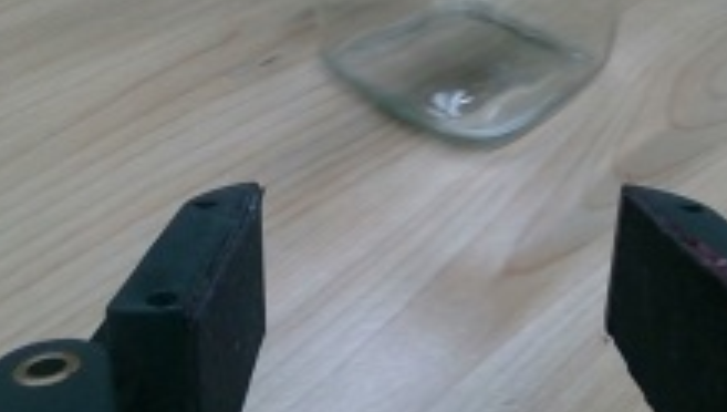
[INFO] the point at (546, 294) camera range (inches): 6.3
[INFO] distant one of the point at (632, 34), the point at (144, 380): point at (632, 34)
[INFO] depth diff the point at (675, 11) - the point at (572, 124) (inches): 1.7
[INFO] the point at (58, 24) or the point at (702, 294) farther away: point at (58, 24)
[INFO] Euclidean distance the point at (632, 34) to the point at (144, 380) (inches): 8.4
